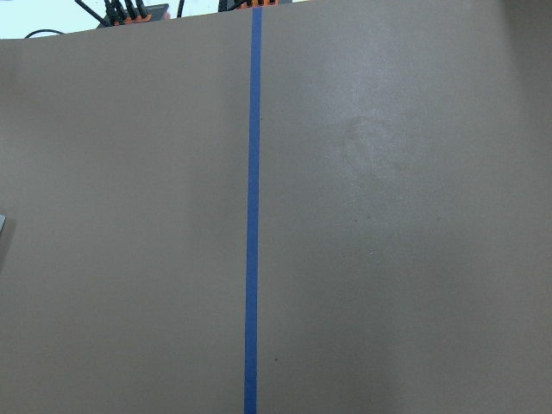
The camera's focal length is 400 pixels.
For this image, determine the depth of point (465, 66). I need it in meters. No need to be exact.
Approx. 0.36 meters
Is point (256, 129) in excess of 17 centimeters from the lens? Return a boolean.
True
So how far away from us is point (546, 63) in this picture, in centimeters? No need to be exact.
Approx. 35 centimeters
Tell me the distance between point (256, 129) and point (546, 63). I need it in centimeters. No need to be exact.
Approx. 27 centimeters
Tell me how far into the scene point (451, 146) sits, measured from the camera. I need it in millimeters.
Approx. 346 millimeters
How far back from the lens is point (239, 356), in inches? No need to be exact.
Approx. 13 inches
